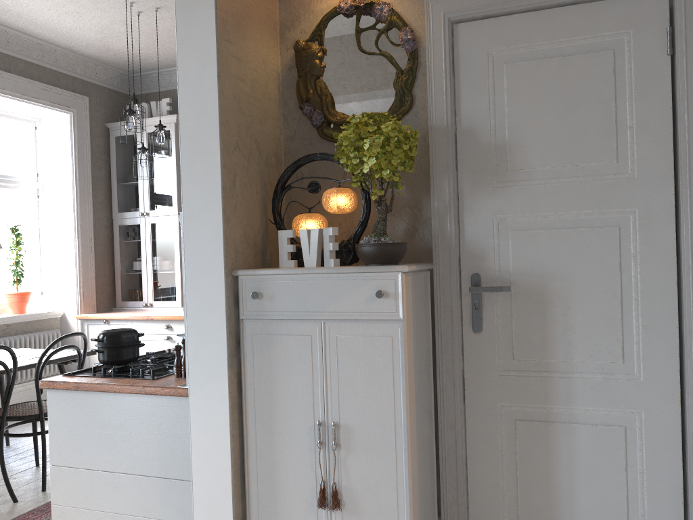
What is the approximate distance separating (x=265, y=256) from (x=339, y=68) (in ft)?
2.71

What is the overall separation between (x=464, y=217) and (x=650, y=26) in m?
0.91

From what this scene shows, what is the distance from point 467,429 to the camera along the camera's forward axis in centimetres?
230

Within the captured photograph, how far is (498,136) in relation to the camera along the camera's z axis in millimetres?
2243

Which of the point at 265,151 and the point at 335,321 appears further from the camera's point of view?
the point at 265,151

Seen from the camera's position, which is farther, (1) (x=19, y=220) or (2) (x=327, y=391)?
(1) (x=19, y=220)

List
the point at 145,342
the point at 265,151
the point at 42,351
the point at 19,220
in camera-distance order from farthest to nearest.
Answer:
1. the point at 19,220
2. the point at 145,342
3. the point at 42,351
4. the point at 265,151

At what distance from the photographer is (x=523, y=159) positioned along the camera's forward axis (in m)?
2.21

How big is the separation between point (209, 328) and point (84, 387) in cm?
68

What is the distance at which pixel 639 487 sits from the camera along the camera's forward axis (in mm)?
2105

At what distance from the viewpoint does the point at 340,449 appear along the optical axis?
205 centimetres

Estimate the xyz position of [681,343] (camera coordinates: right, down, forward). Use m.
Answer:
(1.08, 0.29, 2.08)

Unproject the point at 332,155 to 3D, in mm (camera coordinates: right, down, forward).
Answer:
(-153, -402, 2302)

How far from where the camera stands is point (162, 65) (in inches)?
237

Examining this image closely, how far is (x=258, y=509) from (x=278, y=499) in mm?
95

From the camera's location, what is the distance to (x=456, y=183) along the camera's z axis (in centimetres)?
229

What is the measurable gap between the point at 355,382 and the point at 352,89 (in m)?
1.19

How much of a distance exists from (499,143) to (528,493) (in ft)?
4.28

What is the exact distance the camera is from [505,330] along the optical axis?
7.38ft

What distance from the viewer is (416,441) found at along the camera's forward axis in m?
2.05

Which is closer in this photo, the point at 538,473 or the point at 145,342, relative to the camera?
the point at 538,473

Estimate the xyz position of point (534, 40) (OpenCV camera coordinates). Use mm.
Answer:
(592, -800, 2191)

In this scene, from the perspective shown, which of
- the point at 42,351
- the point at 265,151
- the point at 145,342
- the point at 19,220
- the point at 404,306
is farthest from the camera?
the point at 19,220
